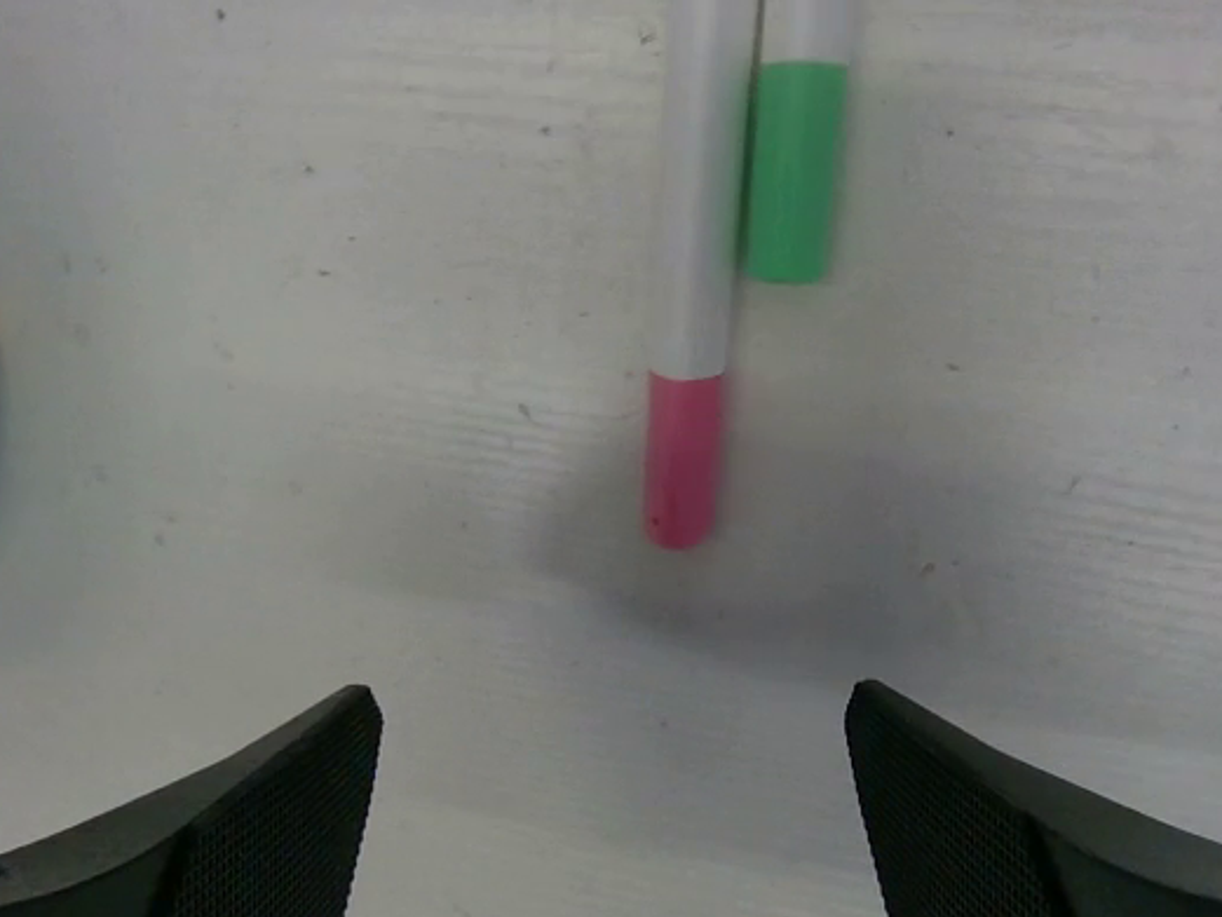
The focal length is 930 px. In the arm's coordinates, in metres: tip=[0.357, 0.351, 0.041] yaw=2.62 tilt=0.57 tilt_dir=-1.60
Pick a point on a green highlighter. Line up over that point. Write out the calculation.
Green highlighter: at (824, 45)
Going straight down, the gripper lands at: (661, 613)
Offset right in the picture ≈ 0.025 m
Offset up in the picture ≈ 0.094 m
Picture right, in the arm's axes = (cos(yaw), sin(yaw)) = (cos(2.62), sin(2.62)) = (-0.867, 0.498)
Picture up, in the arm's axes = (-sin(yaw), cos(yaw)) = (-0.498, -0.867)
Move = offset right · picture right + offset up · picture up = 0.025 · (-0.867, 0.498) + 0.094 · (-0.498, -0.867) = (-0.068, -0.069) m
Goal = tip + move = (0.357, 0.351) + (-0.068, -0.069) = (0.289, 0.282) m
Distance to move = √((-0.068)² + (-0.069)²) = 0.097 m
Lined up before moving (within 0.02 m)? 0.097 ≥ 0.02, so no
